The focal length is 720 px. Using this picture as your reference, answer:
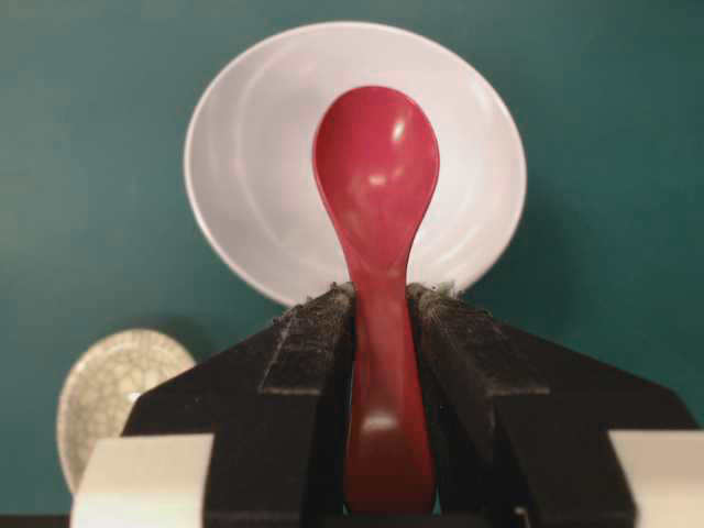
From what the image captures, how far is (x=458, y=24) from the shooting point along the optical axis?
0.441 m

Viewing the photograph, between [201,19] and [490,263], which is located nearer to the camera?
[490,263]

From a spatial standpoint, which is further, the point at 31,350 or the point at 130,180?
the point at 130,180

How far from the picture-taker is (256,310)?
35.8 cm

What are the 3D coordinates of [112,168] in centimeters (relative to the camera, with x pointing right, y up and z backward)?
(-12.5, 5.6, -38.2)

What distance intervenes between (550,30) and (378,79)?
0.477 ft

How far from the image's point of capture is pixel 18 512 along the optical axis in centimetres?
31.3

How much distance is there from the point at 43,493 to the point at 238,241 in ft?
0.464

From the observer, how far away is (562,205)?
15.59 inches

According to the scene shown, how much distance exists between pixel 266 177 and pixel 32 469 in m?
0.174

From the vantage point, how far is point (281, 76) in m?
0.354

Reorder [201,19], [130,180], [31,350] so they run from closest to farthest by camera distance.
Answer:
[31,350] < [130,180] < [201,19]

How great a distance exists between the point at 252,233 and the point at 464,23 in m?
0.207

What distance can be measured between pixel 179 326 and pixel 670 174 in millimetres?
286

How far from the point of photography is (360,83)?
0.369 m

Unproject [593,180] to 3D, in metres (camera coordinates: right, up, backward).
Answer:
(0.139, 0.053, -0.404)

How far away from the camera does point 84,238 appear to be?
0.366 m

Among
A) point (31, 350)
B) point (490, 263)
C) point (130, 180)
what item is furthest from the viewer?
point (130, 180)

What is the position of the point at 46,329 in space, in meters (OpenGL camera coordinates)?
(-0.145, -0.027, -0.346)

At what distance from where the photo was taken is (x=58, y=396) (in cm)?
33.4

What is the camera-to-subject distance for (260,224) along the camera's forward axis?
34.7 cm

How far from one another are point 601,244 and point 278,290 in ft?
0.629

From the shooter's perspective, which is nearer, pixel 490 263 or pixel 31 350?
pixel 490 263
